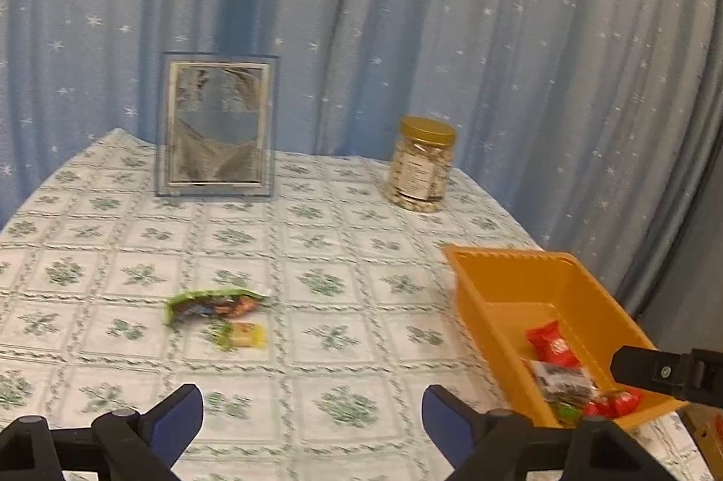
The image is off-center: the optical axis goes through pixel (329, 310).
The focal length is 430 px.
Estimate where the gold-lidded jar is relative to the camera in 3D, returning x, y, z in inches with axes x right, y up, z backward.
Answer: (6.7, 7.8, -25.3)
